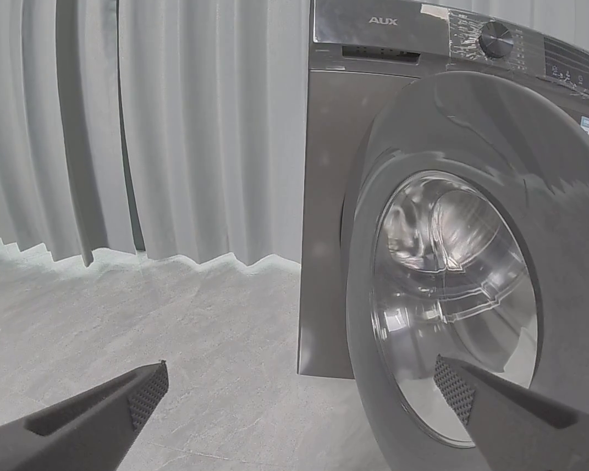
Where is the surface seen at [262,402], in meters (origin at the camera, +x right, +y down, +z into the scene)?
(-0.078, 0.415, 0.654)

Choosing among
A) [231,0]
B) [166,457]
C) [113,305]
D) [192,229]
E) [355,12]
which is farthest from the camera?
[192,229]

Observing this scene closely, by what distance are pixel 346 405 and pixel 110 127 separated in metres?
1.223

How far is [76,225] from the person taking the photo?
980 mm

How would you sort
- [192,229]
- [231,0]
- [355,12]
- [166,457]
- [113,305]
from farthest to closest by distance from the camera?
1. [192,229]
2. [113,305]
3. [231,0]
4. [166,457]
5. [355,12]

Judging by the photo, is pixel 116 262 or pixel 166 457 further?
pixel 116 262

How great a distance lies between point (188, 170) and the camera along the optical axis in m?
1.019

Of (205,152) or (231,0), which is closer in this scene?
(231,0)

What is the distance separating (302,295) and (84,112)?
3.615ft

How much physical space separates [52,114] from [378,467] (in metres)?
1.502

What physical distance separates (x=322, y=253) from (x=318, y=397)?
399 mm

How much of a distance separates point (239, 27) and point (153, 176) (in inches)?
25.15

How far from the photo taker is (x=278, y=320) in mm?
922

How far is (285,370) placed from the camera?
29.31 inches

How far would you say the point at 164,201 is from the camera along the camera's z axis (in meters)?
1.102

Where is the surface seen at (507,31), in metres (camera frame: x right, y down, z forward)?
(0.340, -0.320, 0.321)

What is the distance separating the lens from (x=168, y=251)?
119.3 cm

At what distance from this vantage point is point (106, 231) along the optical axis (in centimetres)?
112.8

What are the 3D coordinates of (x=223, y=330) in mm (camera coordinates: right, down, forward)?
(-223, 300, 871)

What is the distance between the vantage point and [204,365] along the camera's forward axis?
745 millimetres

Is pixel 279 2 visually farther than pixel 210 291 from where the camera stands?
No

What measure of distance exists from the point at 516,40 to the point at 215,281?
1137 mm

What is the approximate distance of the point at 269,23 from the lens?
819mm
